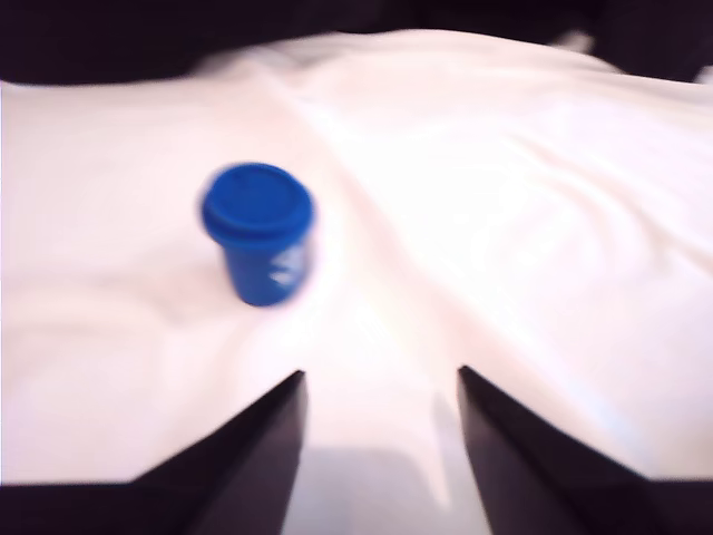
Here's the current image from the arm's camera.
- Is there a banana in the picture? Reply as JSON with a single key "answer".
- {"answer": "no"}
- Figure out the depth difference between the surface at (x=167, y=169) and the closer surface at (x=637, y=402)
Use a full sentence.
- In this image, the surface at (x=167, y=169) is behind the surface at (x=637, y=402) by roughly 67 millimeters.
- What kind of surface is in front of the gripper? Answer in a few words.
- A wrinkled white cloth
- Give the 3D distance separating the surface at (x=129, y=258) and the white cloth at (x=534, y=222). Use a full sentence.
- The segment joining the surface at (x=129, y=258) and the white cloth at (x=534, y=222) has a length of 184 millimeters.
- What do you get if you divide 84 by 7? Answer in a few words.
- It's 12
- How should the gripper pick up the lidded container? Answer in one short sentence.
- Grip it gently around its sides below the rim and keep it upright.
